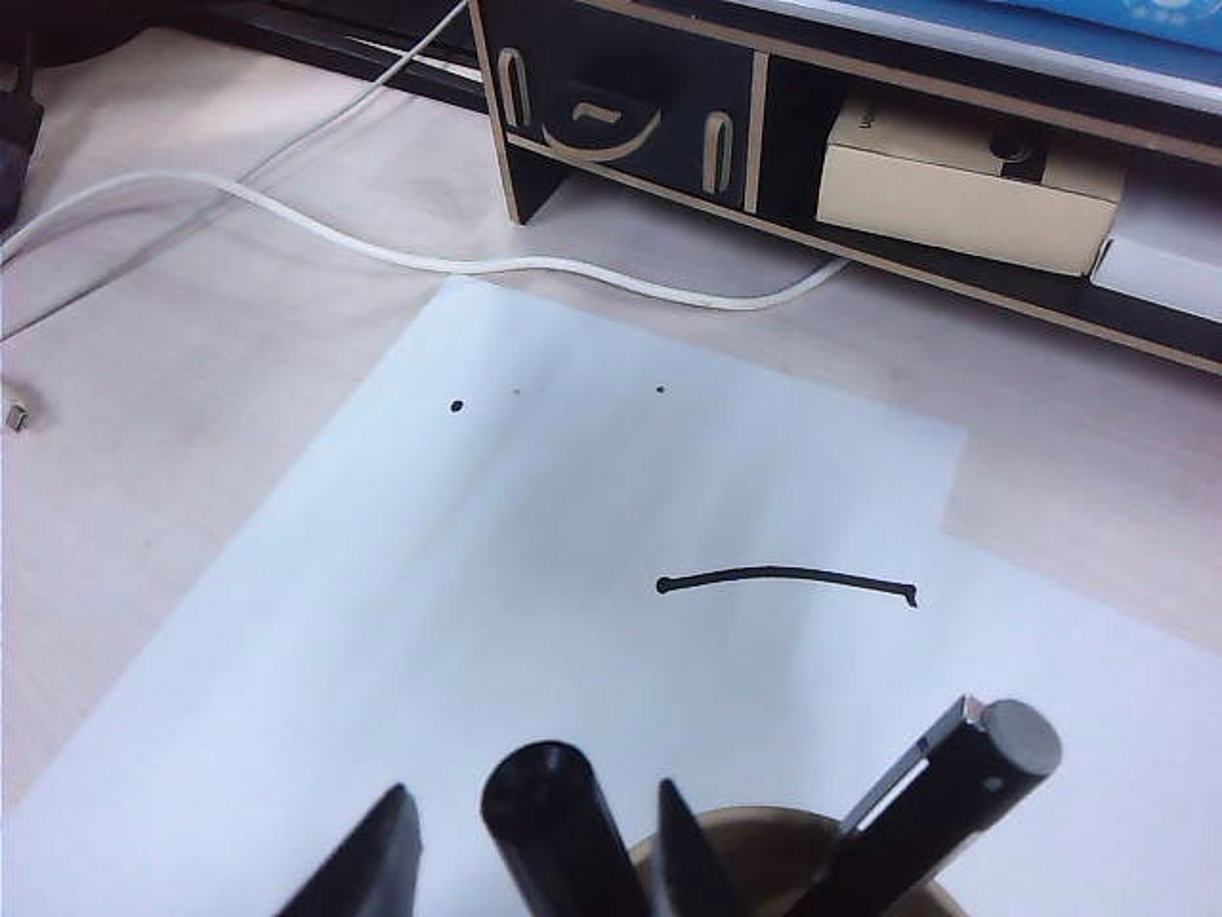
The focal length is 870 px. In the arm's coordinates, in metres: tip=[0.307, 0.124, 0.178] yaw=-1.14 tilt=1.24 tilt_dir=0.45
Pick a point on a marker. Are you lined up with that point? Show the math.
Marker: pixel (556, 831)
Going straight down, the gripper lands at: (557, 837)
Gap right in the image ~ 0.000 m
Gap up in the image ~ 0.001 m
Image right, in the arm's axes = (cos(yaw), sin(yaw)) = (cos(-1.14), sin(-1.14)) = (0.418, -0.909)
Image up, in the arm's axes = (-sin(yaw), cos(yaw)) = (0.909, 0.418)
Move = gap right * image right + gap up * image up = 0.000 * (0.418, -0.909) + 0.001 * (0.909, 0.418) = (0.001, 0.000) m
New position = tip + move = (0.307, 0.124) + (0.001, 0.000) = (0.308, 0.124) m
Length of the move = sqrt(0.001**2 + 0.000**2) = 0.001 m
Lined up (within 0.02 m)? 0.001 < 0.02, so yes
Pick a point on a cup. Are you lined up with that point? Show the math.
Cup: pixel (764, 841)
Going straight down, the gripper lands at: (557, 837)
Gap right in the image ~ 0.030 m
Gap up in the image ~ 0.013 m
Image right, in the arm's axes = (cos(yaw), sin(yaw)) = (cos(-1.14), sin(-1.14)) = (0.418, -0.909)
Image up, in the arm's axes = (-sin(yaw), cos(yaw)) = (0.909, 0.418)
Move = gap right * image right + gap up * image up = 0.030 * (0.418, -0.909) + 0.013 * (0.909, 0.418) = (0.024, -0.022) m
New position = tip + move = (0.307, 0.124) + (0.024, -0.022) = (0.331, 0.102) m
Length of the move = sqrt(0.024**2 + (-0.022)**2) = 0.033 m
Lined up (within 0.02 m)? 0.033 >= 0.02, so no
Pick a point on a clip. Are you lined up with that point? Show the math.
Clip: pixel (936, 740)
Going straight down, the gripper lands at: (557, 837)
Gap right in the image ~ 0.051 m
Gap up in the image ~ 0.014 m
Image right, in the arm's axes = (cos(yaw), sin(yaw)) = (cos(-1.14), sin(-1.14)) = (0.418, -0.909)
Image up, in the arm's axes = (-sin(yaw), cos(yaw)) = (0.909, 0.418)
Move = gap right * image right + gap up * image up = 0.051 * (0.418, -0.909) + 0.014 * (0.909, 0.418) = (0.034, -0.041) m
New position = tip + move = (0.307, 0.124) + (0.034, -0.041) = (0.341, 0.083) m
Length of the move = sqrt(0.034**2 + (-0.041)**2) = 0.053 m
Lined up (within 0.02 m)? 0.053 >= 0.02, so no
